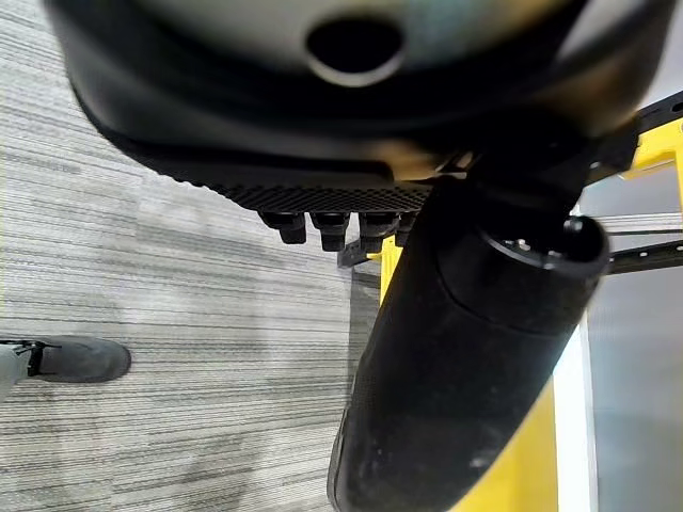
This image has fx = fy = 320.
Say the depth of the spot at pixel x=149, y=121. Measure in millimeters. 52 millimeters
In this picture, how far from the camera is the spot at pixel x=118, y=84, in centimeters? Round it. 5 centimeters
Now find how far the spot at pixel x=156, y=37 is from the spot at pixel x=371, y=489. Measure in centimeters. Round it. 12 centimeters
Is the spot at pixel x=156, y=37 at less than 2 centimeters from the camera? No
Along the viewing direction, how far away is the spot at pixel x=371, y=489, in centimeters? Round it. 10 centimeters
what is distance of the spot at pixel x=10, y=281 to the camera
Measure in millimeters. 450 millimeters
